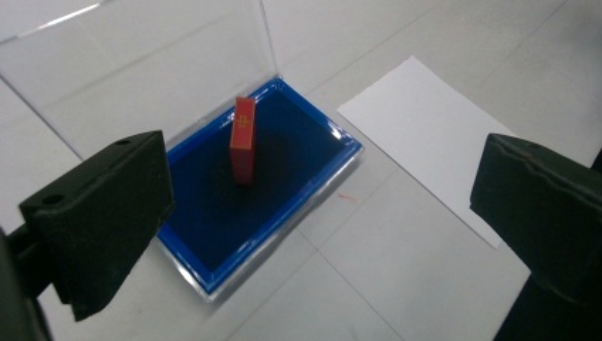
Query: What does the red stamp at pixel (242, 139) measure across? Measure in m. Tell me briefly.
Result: The true width of the red stamp at pixel (242, 139) is 0.012 m.
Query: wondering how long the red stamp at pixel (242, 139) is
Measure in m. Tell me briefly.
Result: Measured end to end, the red stamp at pixel (242, 139) is approximately 0.050 m.
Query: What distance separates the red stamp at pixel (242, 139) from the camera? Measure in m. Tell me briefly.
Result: The estimated depth of the red stamp at pixel (242, 139) from the camera is 0.152 m.
